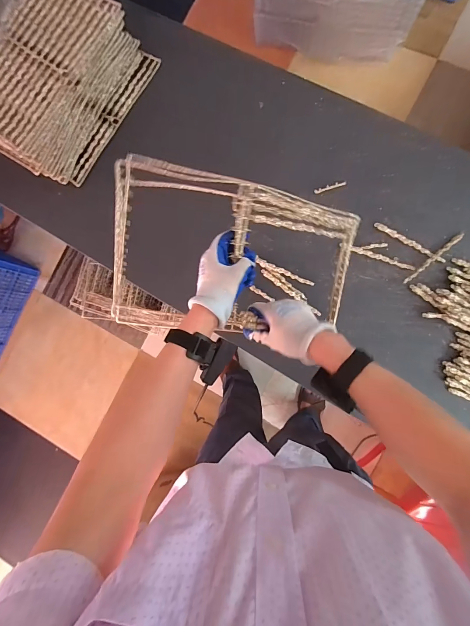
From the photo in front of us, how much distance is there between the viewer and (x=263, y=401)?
1365 mm

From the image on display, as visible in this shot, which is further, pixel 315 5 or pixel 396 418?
pixel 315 5

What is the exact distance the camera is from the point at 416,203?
2.111 feet

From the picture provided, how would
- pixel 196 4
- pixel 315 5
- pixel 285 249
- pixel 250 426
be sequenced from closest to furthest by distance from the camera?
pixel 285 249
pixel 250 426
pixel 315 5
pixel 196 4

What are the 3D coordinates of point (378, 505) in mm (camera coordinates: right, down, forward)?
(146, 196, 311)

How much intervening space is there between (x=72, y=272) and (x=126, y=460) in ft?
4.53

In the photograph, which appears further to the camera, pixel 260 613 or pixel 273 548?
pixel 273 548

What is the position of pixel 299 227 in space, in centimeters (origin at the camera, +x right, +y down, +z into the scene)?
(10.1, -13.2, 47.4)

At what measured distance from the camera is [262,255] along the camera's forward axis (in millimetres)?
676

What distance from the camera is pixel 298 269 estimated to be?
665 millimetres

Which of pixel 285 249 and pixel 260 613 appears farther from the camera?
pixel 285 249

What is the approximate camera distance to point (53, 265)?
1.51 metres

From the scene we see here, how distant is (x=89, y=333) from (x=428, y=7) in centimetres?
209.7

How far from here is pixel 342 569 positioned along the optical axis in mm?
219

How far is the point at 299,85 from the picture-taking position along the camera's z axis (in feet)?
2.25

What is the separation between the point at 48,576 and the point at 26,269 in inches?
60.04

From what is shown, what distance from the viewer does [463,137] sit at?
1378mm

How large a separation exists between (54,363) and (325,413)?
4.296 ft

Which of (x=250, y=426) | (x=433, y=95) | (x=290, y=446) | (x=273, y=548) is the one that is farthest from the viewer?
(x=433, y=95)

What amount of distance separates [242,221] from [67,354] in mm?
1387

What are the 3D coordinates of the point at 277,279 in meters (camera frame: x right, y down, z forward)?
(0.092, -0.071, 0.660)

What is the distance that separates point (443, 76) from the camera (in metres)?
1.30

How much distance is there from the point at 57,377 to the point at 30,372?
5.12 inches
